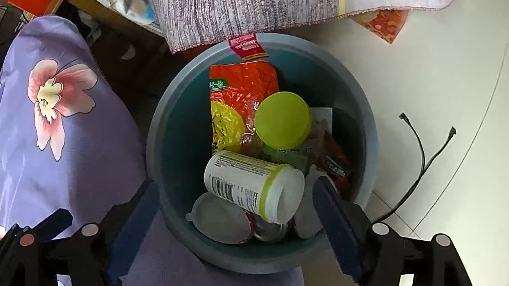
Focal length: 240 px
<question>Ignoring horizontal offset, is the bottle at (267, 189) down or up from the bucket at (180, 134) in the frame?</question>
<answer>down</answer>
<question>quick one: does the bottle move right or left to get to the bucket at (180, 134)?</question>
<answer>left</answer>
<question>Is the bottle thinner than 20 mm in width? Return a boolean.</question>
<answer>false</answer>
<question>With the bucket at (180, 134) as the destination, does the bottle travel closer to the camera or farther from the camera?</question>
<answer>farther</answer>
